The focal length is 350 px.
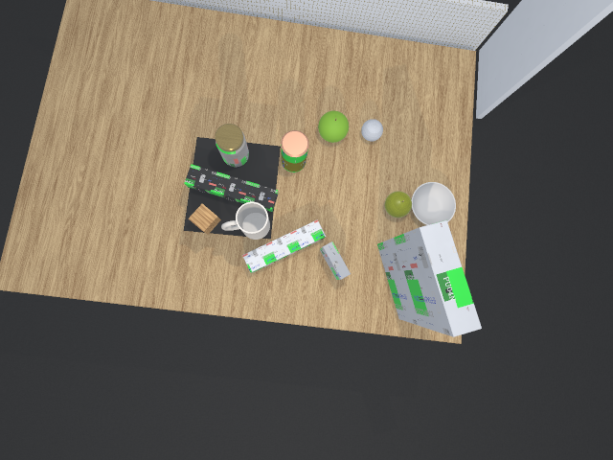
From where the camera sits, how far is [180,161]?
2.996ft

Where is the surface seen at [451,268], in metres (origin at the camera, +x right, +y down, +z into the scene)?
(0.257, 0.069, 0.620)

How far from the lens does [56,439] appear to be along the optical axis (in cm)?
160.1

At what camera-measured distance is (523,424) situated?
5.719 ft

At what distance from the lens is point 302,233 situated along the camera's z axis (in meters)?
0.863

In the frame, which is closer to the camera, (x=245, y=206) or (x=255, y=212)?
(x=245, y=206)

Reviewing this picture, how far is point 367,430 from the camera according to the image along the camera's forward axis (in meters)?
1.692

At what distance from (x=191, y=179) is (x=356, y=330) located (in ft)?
1.762

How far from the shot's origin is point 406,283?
76.8 cm

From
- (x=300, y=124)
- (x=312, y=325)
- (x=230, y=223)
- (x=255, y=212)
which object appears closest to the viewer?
(x=230, y=223)

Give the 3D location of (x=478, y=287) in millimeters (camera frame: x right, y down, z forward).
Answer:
(898, 303, 1828)

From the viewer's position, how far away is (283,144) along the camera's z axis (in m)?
0.810

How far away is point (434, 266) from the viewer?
0.619m

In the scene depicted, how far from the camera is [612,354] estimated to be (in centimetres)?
182.3

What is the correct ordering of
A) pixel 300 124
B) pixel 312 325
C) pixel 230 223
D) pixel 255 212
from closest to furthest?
pixel 230 223 < pixel 255 212 < pixel 312 325 < pixel 300 124

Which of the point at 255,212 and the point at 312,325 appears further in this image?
the point at 312,325

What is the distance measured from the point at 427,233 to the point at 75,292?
32.40 inches

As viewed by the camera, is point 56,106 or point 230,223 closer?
point 230,223

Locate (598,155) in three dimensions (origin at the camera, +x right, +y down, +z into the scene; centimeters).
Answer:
(165.3, -42.1, 198.3)

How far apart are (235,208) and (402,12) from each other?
69.4 cm

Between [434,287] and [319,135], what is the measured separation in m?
0.518

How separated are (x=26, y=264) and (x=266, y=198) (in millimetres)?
617

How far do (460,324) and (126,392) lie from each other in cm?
163.8
